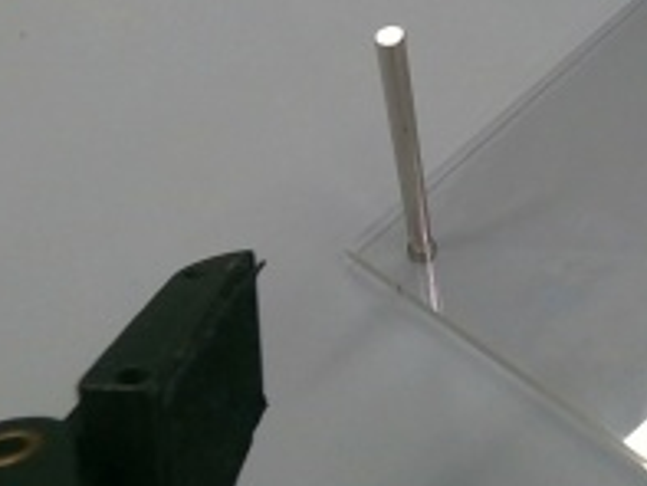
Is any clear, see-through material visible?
Yes, a clear sheet.
Is the point at column 73, row 41 farther from the camera than the point at column 458, row 44?
yes
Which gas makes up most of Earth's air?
Nitrogen.
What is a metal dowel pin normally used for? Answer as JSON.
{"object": "metal dowel pin", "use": "aligning or locating parts"}
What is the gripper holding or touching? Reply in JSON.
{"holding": null, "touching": null}
What's the camera's distance to the upright metal pin at column 408, row 136? In m, please. Digits only.
0.161
